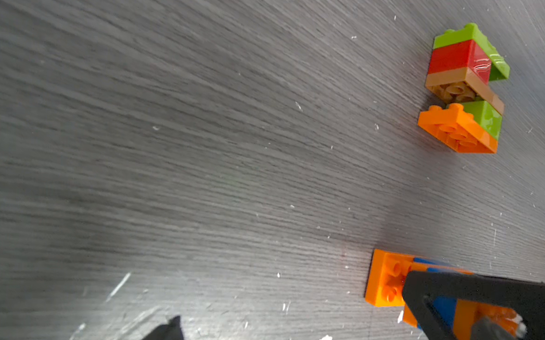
Query: hey which is further back, the assembly located at (386,285) or the spot at (224,127)
Result: The assembly located at (386,285)
Query: Work out which of the spot at (373,279) and the spot at (80,318) is closer to the camera.
Result: The spot at (80,318)
Query: Find the real distance, not the image one, between the spot at (346,199) and the assembly located at (386,285).
Result: 5.8 cm
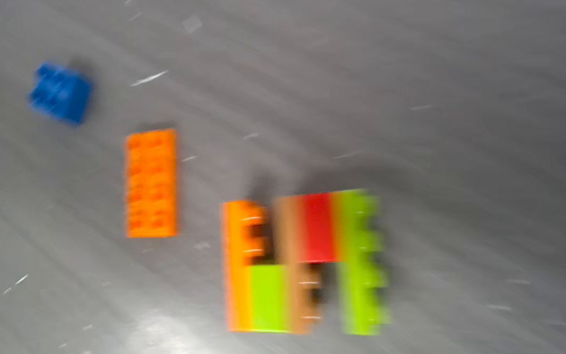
Query: hey which is further back, the spot at (491,86) or the spot at (204,85)
Result: The spot at (204,85)
Query: Work out which of the spot at (96,248) and the grey wood-grain table located at (506,46) is closer to the camera.
Result: The grey wood-grain table located at (506,46)
Query: Find the real distance, not the image one, between the grey wood-grain table located at (506,46) and the spot at (96,248).
Result: 26.7 cm
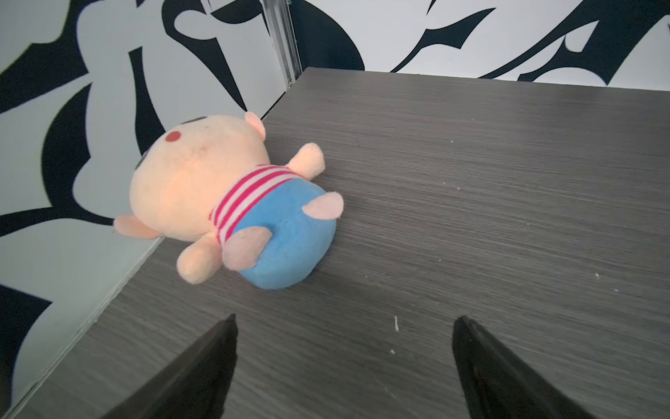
Query: hey which is further back, the pink plush pig located at (217,189) or the spot at (321,272)
Result: The spot at (321,272)
Query: Work out which of the spot at (216,149) and the spot at (179,377) is closer to the camera.
Result: The spot at (179,377)
Query: Find the real distance, not the image one, between the pink plush pig located at (217,189) and the spot at (321,272).
Result: 10.4 cm
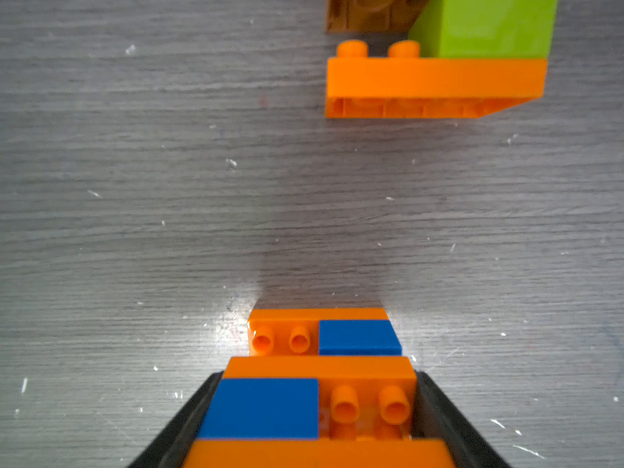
Query: hey which is further back, the spot at (530,397) or the spot at (429,379)
Result: The spot at (530,397)
Query: Find the real distance, not the image one, between the spot at (555,229) and the spot at (178,126).
Result: 16.8 cm
